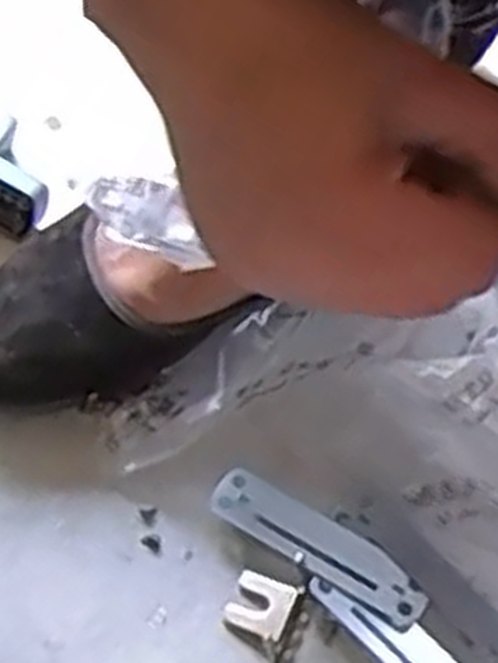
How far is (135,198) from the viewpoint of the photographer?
1.394ft

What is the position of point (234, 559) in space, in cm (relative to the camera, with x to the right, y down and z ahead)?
(-0.7, 9.7, 48.4)

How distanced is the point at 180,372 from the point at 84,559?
0.097 metres

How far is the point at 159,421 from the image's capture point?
0.509 metres

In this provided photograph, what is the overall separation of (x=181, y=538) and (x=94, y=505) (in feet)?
0.134

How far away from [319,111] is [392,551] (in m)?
0.255

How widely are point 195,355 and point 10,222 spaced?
0.127 metres

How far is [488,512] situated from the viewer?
49.5 cm

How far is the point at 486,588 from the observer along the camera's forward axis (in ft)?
1.581

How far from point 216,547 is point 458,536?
0.103 metres

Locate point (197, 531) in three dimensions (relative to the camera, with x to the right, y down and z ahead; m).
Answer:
(-0.023, 0.086, 0.489)

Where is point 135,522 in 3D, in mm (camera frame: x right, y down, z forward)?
(-50, 83, 490)

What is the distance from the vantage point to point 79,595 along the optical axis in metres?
0.471

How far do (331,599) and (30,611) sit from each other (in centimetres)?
12.4

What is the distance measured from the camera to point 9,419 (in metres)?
0.514

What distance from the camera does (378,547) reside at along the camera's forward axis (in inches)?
19.18

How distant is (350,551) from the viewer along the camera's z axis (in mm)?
486

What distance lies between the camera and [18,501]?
0.489m
